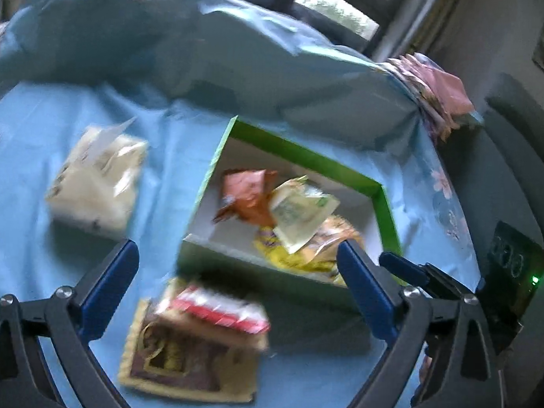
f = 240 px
width of the pale green packet at (303, 215) in scene (inches): 2.9
farther from viewpoint the pale green packet at (303, 215) vs the red-and-white packet at (216, 309): pale green packet
far object the brown-and-gold packet at (181, 357) vs the green-walled box: green-walled box
more remote of the orange packet at (247, 191) and the cream tissue pack: orange packet
